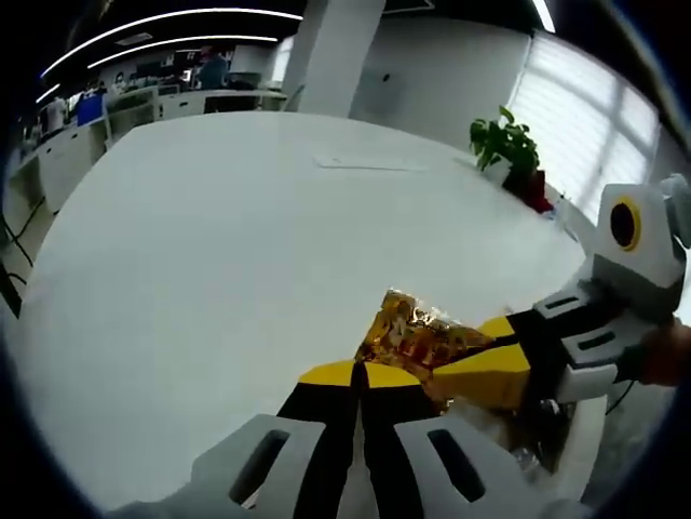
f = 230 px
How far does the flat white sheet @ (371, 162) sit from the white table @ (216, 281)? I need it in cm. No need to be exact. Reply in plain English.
Measured point to point, the white table @ (216, 281) and the flat white sheet @ (371, 162) are 37 cm apart.
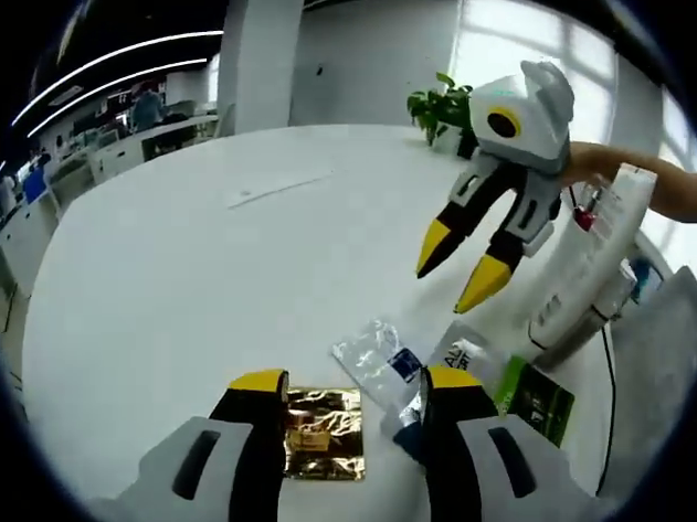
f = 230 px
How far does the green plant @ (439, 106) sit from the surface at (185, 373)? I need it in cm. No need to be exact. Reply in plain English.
Measured point to point, the surface at (185, 373) and the green plant @ (439, 106) are 102 cm apart.
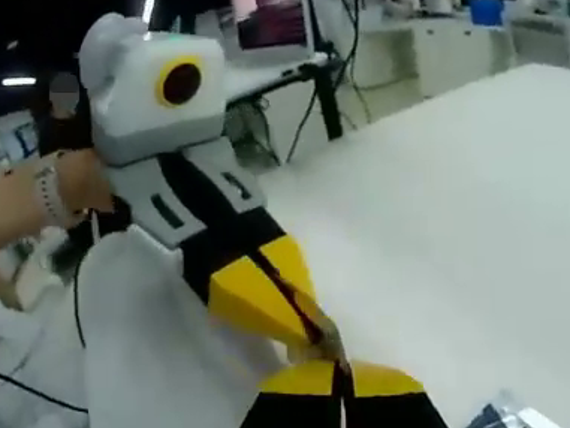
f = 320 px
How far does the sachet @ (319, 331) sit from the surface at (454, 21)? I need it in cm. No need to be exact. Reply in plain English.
Measured point to point, the surface at (454, 21) and the sachet @ (319, 331) are 306 cm apart.
